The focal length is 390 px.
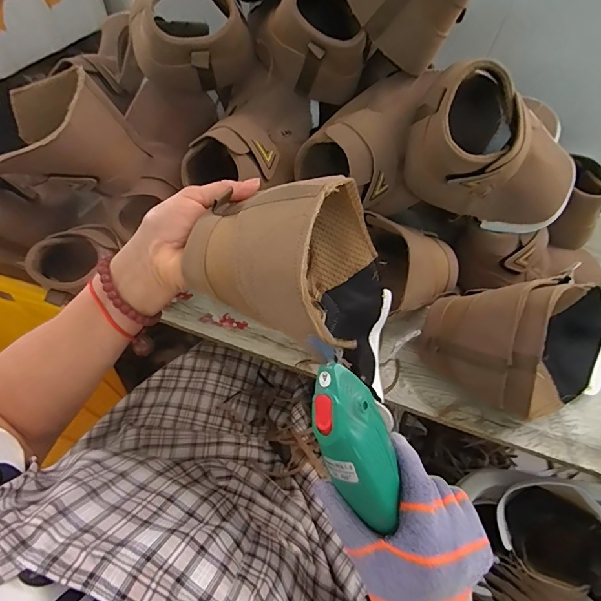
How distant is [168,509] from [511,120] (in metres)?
0.48

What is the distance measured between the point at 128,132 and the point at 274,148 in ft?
0.61

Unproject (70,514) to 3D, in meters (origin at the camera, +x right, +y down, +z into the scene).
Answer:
(-0.135, 0.126, 0.227)

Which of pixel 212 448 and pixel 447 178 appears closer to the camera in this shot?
pixel 447 178

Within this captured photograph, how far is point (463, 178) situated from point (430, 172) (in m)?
0.04

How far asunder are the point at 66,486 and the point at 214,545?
4.00 inches

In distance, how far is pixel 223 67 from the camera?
1.689 feet

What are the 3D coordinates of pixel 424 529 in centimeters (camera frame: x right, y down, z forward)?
(8.0, 14.7, 24.8)

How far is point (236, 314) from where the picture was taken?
1.869 feet

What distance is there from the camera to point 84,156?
1.421ft

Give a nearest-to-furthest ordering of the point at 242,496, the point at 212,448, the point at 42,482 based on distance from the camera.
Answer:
1. the point at 42,482
2. the point at 242,496
3. the point at 212,448

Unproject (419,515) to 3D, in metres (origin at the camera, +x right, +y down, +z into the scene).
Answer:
(0.078, 0.140, 0.251)

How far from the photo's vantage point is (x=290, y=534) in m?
0.42

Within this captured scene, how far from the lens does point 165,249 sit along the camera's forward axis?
0.30 m

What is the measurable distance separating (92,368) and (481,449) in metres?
0.95

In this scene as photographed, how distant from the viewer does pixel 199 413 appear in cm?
54.4

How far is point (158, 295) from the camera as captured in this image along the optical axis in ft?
1.00

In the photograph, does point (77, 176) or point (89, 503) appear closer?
point (89, 503)

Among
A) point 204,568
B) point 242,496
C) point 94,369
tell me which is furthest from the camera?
point 242,496

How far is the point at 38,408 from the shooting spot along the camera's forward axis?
1.056 ft

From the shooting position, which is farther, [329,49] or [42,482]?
[329,49]

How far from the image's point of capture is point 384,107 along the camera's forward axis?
0.49m

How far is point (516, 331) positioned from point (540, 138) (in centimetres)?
26.0
